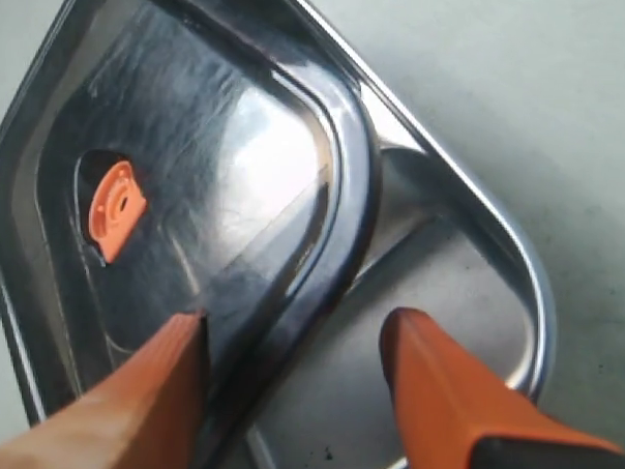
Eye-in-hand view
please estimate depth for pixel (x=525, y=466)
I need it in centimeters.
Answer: 6.4
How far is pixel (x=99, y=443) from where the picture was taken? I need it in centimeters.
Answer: 6.7
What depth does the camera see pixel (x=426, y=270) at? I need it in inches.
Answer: 7.4
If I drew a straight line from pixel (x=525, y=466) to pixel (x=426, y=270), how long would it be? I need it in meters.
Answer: 0.126
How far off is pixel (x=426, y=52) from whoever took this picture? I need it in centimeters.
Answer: 20.9
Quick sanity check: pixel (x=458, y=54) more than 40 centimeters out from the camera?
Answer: no
